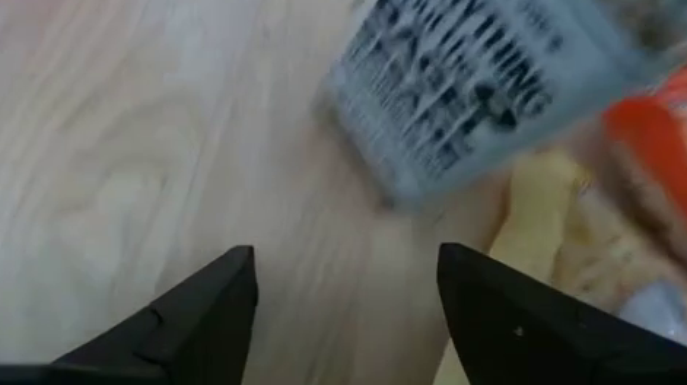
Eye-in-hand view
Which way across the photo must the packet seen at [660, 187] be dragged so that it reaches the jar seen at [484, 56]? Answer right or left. left
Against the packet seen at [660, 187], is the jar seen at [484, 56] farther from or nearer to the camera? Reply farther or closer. closer
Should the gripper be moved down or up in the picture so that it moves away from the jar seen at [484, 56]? down
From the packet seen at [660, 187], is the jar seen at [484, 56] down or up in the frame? up
